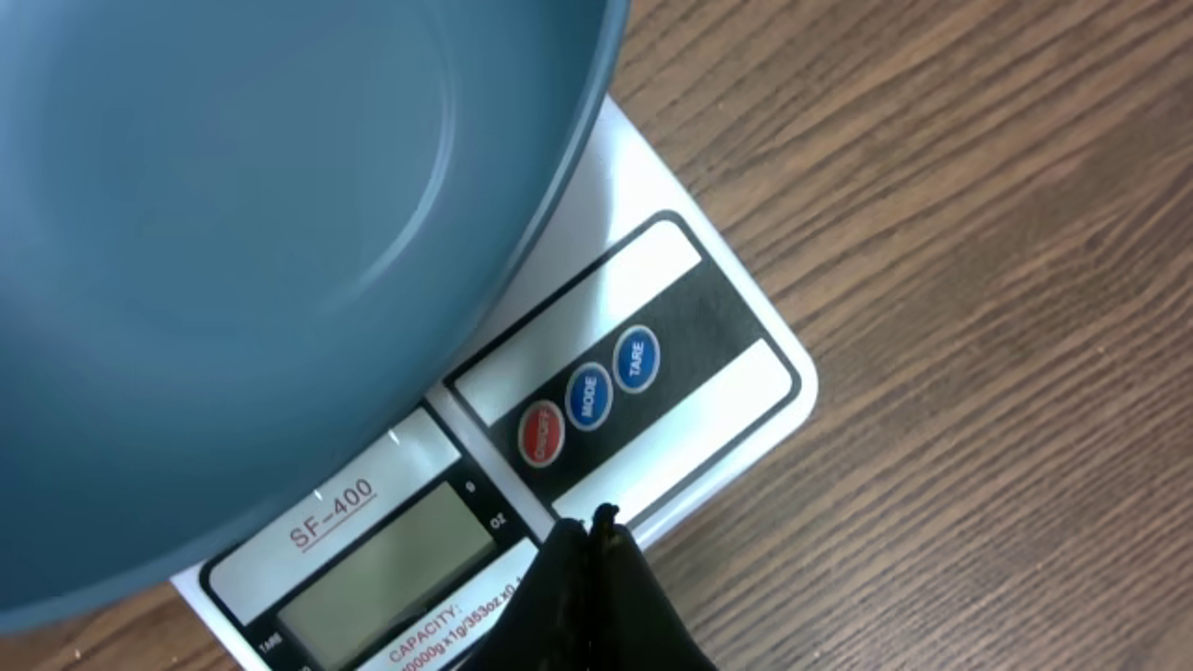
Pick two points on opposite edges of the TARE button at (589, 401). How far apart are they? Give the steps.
Actual size ≈ 1.5 cm
Edges: (589, 364), (589, 429)
Size in the image = 429 - 364 = 65 px
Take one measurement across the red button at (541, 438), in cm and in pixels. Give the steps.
Actual size ≈ 1.5 cm
Edges: (541, 401), (541, 466)
Size in the image = 466 - 401 = 65 px
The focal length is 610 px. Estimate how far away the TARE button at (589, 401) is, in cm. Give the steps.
Distance from the camera = focal length · actual size / size in the image = 610 · 1.5 / 65 = 14.1 cm
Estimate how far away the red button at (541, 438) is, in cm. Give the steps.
Distance from the camera = focal length · actual size / size in the image = 610 · 1.5 / 65 = 14.1 cm
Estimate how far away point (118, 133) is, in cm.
12.9
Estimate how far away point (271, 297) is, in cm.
12.4
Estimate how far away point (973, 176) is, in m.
0.165
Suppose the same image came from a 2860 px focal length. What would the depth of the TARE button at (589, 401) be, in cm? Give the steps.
Distance from the camera = focal length · actual size / size in the image = 2860 · 1.5 / 65 = 66.0 cm
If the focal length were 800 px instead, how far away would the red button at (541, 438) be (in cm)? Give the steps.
Distance from the camera = focal length · actual size / size in the image = 800 · 1.5 / 65 = 18.5 cm
